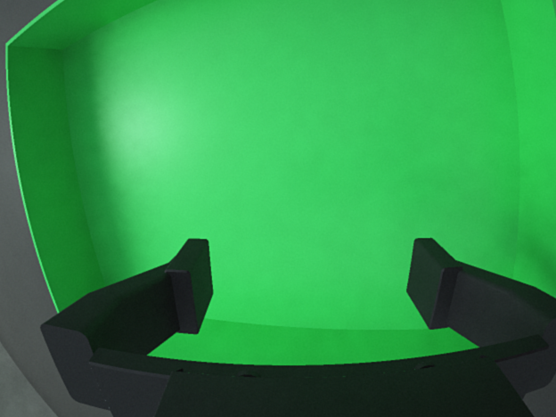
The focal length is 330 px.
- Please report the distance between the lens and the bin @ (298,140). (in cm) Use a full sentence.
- The z-distance from the camera to the bin @ (298,140) is 17.7 cm.
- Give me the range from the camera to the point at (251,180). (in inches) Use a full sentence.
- Relative to the camera, the point at (251,180) sits at a depth of 7.6 in.
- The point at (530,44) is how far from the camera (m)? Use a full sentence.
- From where the picture was taken, the point at (530,44) is about 0.102 m away.
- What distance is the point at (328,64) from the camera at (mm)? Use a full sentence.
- From where the picture was taken, the point at (328,64) is about 161 mm away.
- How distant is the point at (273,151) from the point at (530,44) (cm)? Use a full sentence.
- The segment joining the point at (530,44) and the point at (273,151) has a length of 14.3 cm.
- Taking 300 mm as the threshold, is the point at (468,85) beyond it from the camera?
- no
